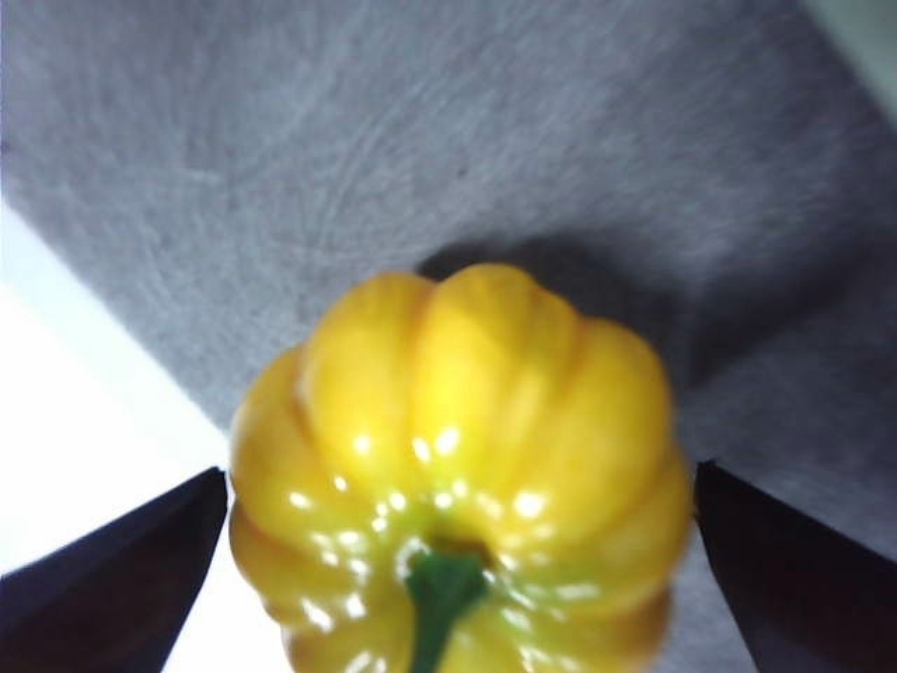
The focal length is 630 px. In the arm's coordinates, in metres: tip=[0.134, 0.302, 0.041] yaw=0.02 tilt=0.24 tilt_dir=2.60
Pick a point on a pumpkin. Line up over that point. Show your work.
Pumpkin: pixel (454, 461)
Where the gripper would land: (464, 486)
Error right in the image: about 0.004 m
Error up in the image: about 0.020 m
Image right, in the arm's axes = (cos(yaw), sin(yaw)) = (cos(0.02), sin(0.02)) = (1.000, 0.020)
Image up, in the arm's axes = (-sin(yaw), cos(yaw)) = (-0.020, 1.000)
Move = error right * image right + error up * image up = 0.004 * (1.000, 0.020) + 0.020 * (-0.020, 1.000) = (0.004, 0.020) m
Goal = tip + move = (0.134, 0.302) + (0.004, 0.020) = (0.138, 0.322) m
Distance to move = sqrt(0.004^2 + 0.020^2) = 0.02040 m
Lined up before moving (within 0.02 m)? 0.02040 >= 0.02, so no
